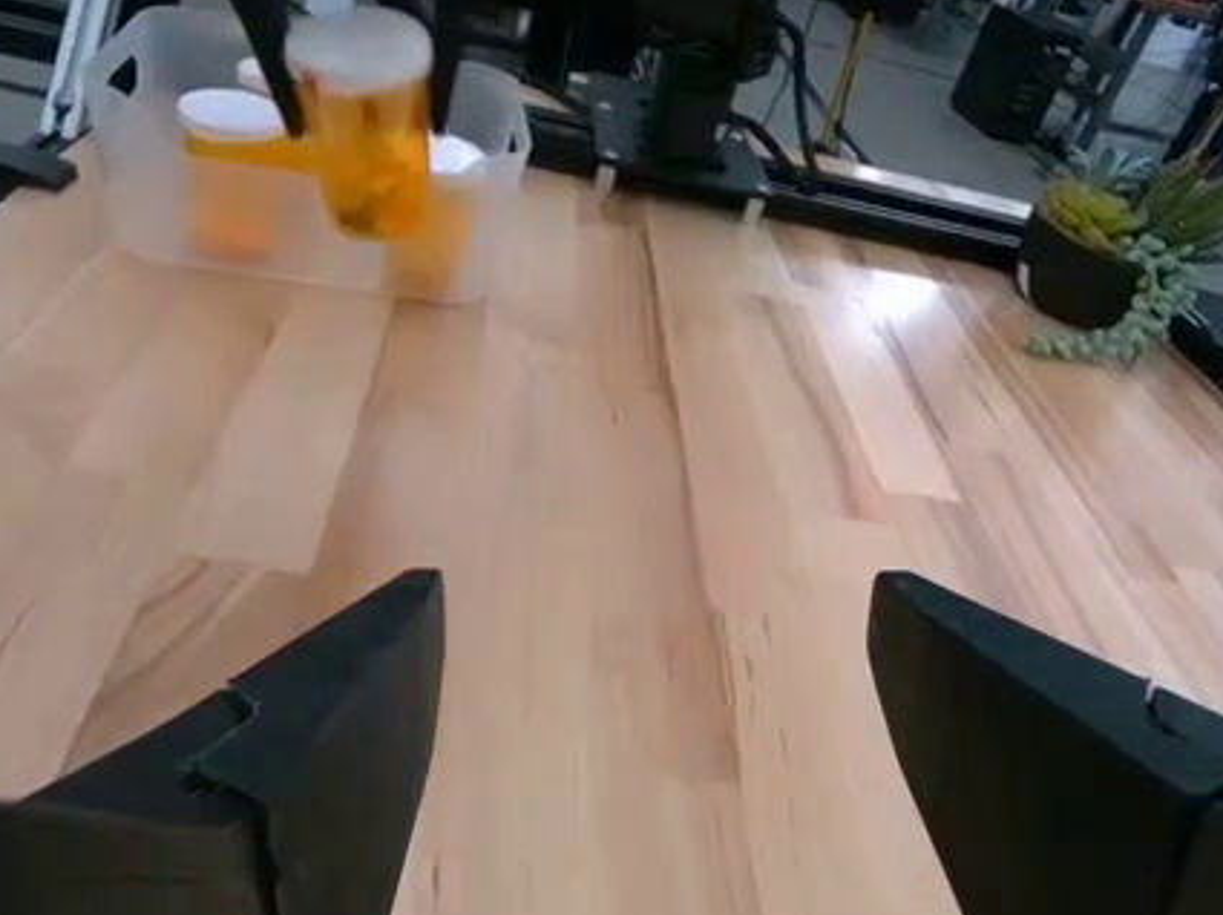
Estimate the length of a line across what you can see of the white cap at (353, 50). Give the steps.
Real span ≈ 4.5 cm
Opposite edges: (286, 50), (430, 50)
Apparent span = 430 - 286 = 144 px
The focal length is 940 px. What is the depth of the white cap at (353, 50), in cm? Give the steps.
Depth = focal length × real span / apparent span = 940 × 4.5 / 144 = 29.4 cm
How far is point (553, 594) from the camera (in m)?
0.327
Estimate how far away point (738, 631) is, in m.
0.332
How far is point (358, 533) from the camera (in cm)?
32.9
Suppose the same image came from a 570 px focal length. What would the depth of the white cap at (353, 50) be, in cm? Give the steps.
Depth = focal length × real span / apparent span = 570 × 4.5 / 144 = 17.8 cm
